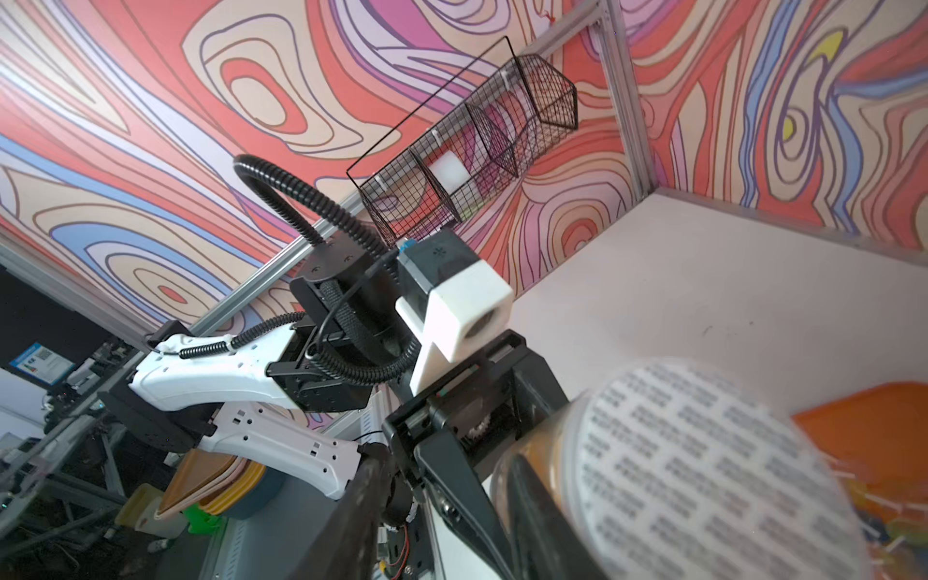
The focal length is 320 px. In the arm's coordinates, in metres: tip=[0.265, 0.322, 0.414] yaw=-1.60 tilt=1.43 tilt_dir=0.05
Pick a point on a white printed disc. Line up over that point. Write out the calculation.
White printed disc: at (703, 477)
Where the gripper would land: below the picture
Gap right in the picture ≈ 0.059 m
Gap up in the picture ≈ -0.016 m (as if seen from straight overhead; perspective puts the point's pixel above the landing spot)
Picture right, in the arm's axes = (cos(yaw), sin(yaw)) = (cos(-1.60), sin(-1.60)) = (-0.029, -1.000)
Picture up, in the arm's axes = (-sin(yaw), cos(yaw)) = (1.000, -0.029)
Move = gap right × picture right + gap up × picture up = 0.059 × (-0.029, -1.000) + (-0.016) × (1.000, -0.029) = (-0.018, -0.059) m
Goal = tip + move = (0.265, 0.322) + (-0.018, -0.059) = (0.247, 0.263) m
Distance to move = √((-0.018)² + (-0.059)²) = 0.062 m
Lined up before the move (within 0.02 m)? 0.062 ≥ 0.02, so no
